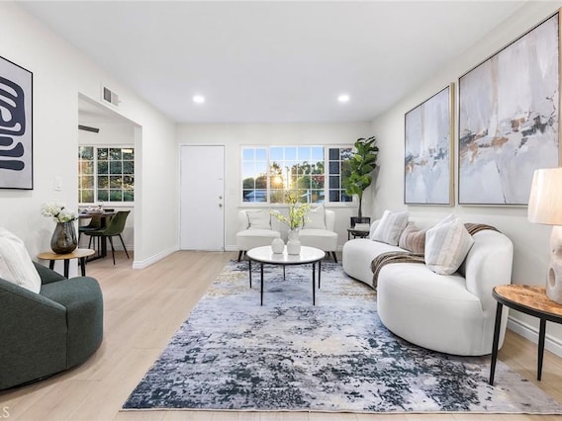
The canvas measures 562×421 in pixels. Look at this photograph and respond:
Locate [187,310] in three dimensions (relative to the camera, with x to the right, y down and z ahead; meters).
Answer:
(-0.89, 0.95, 2.73)

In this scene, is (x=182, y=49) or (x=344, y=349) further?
(x=182, y=49)

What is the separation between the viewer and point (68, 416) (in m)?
1.38

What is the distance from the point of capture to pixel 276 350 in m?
2.02

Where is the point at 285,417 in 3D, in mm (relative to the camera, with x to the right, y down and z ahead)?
(19, 1009, 1420)

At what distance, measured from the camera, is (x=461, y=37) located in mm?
2786

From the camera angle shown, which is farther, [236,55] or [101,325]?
[236,55]

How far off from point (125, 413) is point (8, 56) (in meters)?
2.66

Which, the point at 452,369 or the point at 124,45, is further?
the point at 124,45

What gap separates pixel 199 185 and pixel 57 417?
4.79 metres

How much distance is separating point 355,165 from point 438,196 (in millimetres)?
2071

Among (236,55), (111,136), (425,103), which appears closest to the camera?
(236,55)

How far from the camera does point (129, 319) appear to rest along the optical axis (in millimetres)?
2525

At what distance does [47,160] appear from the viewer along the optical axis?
2543 mm

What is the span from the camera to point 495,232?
2.37m

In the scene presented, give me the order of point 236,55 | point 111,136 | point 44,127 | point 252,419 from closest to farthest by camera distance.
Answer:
point 252,419
point 44,127
point 236,55
point 111,136

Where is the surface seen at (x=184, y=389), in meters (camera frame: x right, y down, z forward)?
(-0.54, 0.99, 1.59)

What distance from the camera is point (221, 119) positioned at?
5.50 m

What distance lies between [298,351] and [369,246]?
202cm

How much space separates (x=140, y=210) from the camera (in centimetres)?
432

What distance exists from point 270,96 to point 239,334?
10.9 feet

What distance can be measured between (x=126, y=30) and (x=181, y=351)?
275 cm

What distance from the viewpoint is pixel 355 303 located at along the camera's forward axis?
9.74 ft
